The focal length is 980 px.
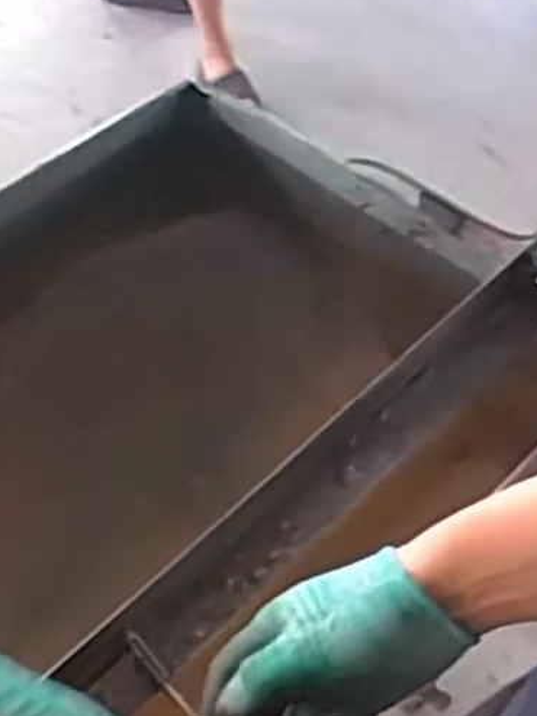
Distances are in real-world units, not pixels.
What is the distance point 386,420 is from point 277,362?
0.862 feet

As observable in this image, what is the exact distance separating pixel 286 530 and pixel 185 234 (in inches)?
18.87

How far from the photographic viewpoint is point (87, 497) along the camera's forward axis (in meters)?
1.051

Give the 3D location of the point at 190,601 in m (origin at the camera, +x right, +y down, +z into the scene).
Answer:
(-0.057, 0.180, 0.710)

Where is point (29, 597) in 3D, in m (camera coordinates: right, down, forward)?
(-0.260, 0.260, 1.028)

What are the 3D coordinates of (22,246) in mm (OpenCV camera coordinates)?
(-259, -116, 1029)

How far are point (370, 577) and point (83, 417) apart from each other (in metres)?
0.618

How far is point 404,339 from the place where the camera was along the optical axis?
1.065 m

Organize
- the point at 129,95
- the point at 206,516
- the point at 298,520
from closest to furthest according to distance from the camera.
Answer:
the point at 298,520 → the point at 206,516 → the point at 129,95

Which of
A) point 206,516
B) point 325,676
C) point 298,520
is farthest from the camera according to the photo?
point 206,516

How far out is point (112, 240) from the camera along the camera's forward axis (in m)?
1.093

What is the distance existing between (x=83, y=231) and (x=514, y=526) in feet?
2.272

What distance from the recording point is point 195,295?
1085 mm

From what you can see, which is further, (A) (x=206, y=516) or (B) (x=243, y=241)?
(B) (x=243, y=241)

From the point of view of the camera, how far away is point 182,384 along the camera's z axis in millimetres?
1075

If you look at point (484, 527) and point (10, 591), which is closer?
point (484, 527)

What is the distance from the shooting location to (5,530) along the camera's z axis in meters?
1.046

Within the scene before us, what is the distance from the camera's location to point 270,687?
498 mm

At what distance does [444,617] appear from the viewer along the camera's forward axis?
50.8 cm

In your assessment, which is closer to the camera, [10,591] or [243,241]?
[10,591]

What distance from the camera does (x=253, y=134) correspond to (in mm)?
1121

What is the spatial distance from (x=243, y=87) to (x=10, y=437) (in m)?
1.563

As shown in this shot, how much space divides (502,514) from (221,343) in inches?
23.98
